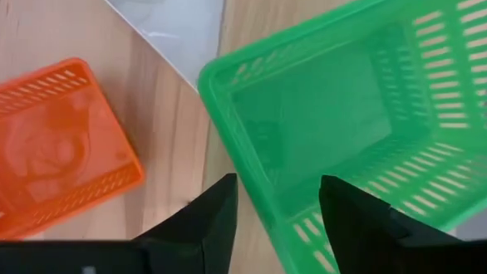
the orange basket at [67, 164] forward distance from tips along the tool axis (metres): 0.143
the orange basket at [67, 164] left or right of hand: left
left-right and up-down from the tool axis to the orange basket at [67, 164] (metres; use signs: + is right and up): (-0.199, -0.064)
